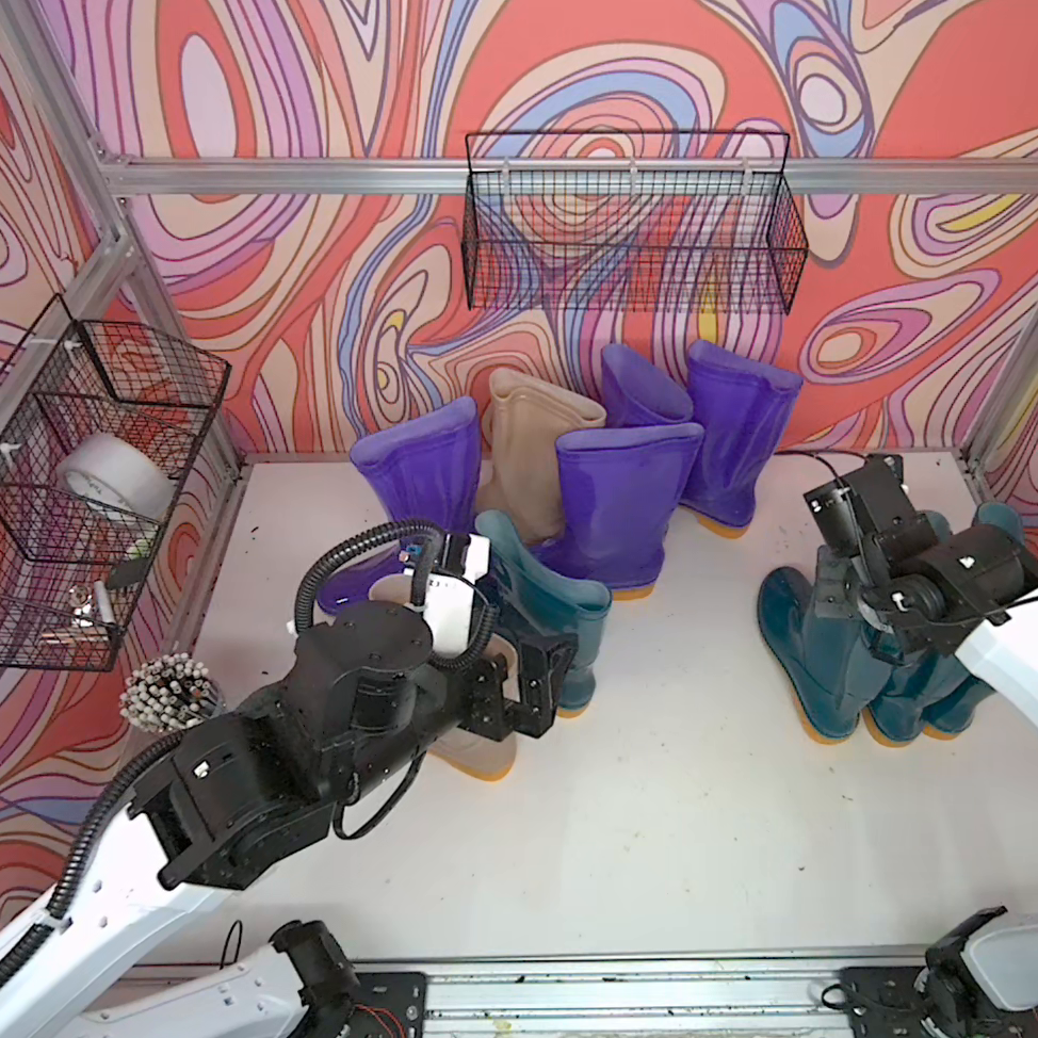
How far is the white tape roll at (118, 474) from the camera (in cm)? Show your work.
Opposite edges: (68, 449), (169, 500)
Real size ≈ 11.5 cm
Size in pixels = sqrt((169 - 68)^2 + (500 - 449)^2) = 113 px
Focal length ≈ 780 px
Depth = focal length * real size / size in pixels = 780 * 11.5 / 113 = 79.4 cm
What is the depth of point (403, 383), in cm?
116.3
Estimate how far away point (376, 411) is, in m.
1.20
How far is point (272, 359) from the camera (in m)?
1.13
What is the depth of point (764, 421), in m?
0.96
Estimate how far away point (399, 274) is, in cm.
103.1
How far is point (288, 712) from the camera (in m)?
0.45
